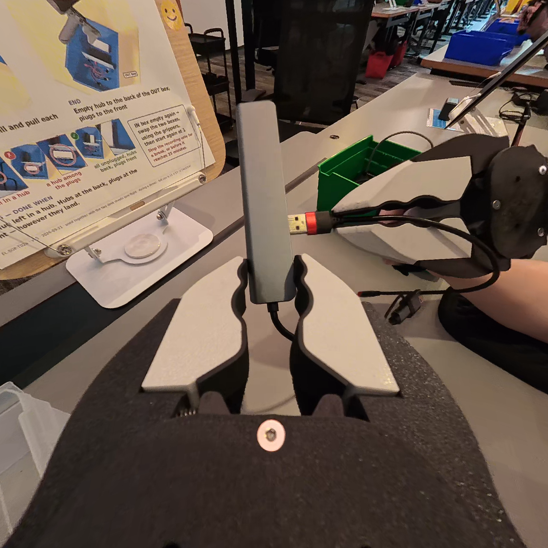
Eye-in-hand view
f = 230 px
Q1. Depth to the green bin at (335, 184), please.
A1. 44 cm

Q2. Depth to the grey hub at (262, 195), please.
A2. 14 cm

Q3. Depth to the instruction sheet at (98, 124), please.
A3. 25 cm

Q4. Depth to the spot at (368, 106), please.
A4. 102 cm

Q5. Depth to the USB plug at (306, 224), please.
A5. 15 cm

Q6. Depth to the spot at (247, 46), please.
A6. 198 cm

